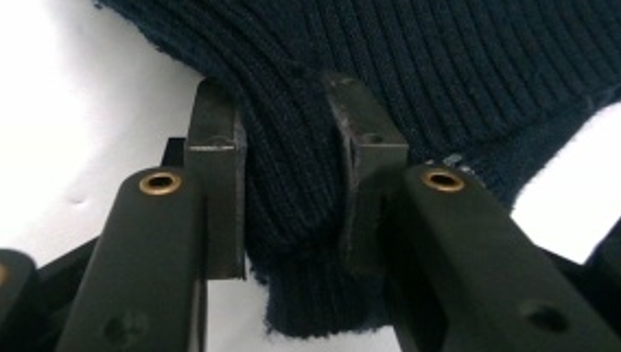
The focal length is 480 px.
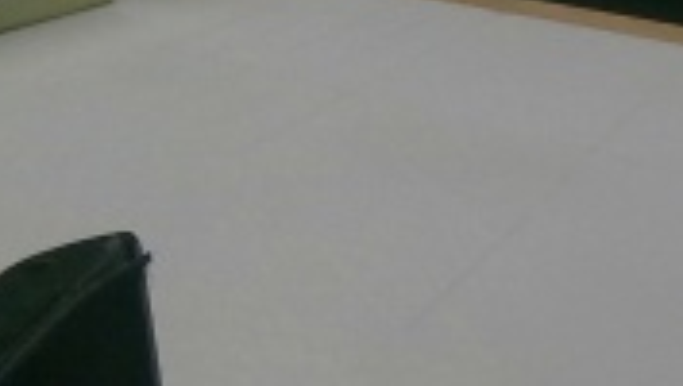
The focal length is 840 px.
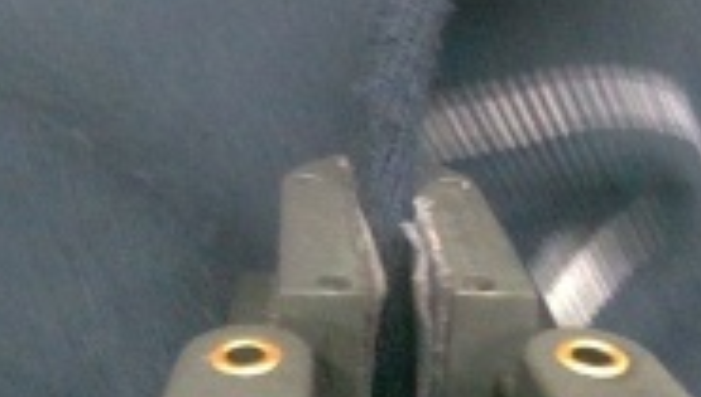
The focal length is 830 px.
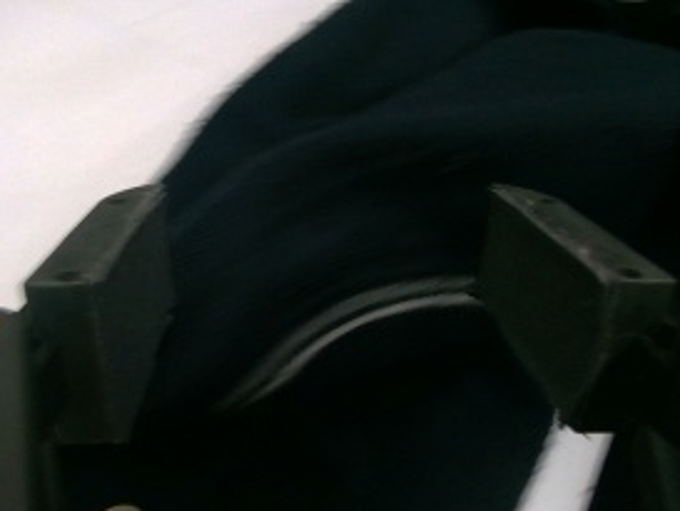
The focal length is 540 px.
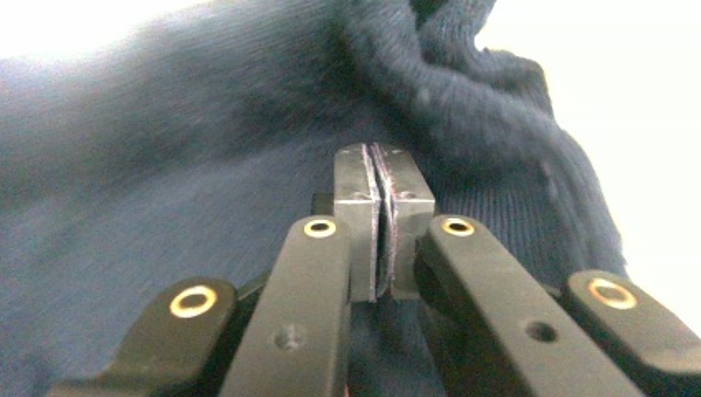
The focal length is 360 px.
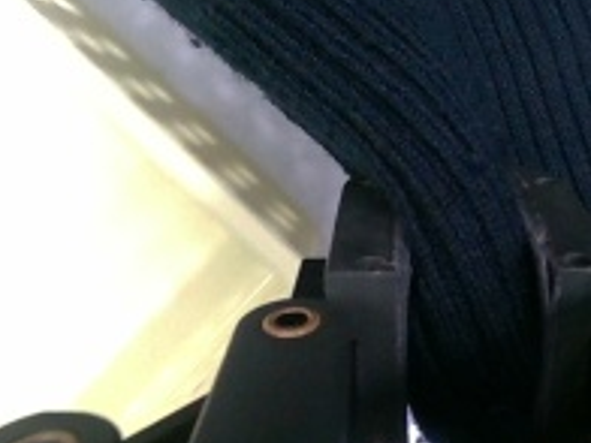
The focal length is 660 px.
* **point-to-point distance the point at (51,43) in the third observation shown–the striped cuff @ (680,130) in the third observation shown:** 11.1 cm
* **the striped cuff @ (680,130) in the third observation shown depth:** 14.0 cm
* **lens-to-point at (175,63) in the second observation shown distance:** 43.6 cm
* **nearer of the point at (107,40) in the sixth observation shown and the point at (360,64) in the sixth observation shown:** The point at (360,64) in the sixth observation shown
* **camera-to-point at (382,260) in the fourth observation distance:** 15.8 cm
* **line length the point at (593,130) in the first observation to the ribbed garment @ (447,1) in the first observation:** 6.6 cm
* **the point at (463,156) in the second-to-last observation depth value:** 12.5 cm
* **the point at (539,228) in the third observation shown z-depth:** 12.9 cm
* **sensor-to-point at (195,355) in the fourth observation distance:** 13.7 cm
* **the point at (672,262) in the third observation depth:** 12.9 cm
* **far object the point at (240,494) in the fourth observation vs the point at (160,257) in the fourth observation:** The point at (240,494) in the fourth observation
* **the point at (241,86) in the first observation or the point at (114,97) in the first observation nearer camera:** The point at (241,86) in the first observation
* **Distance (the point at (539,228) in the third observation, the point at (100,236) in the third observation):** 7.0 cm
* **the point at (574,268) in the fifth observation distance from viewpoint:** 10.5 cm
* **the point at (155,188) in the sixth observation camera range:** 20.3 cm
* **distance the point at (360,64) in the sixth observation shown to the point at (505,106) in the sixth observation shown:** 3.4 cm
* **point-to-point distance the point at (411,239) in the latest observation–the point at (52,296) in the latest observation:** 14.5 cm
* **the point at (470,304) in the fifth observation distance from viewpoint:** 6.1 cm
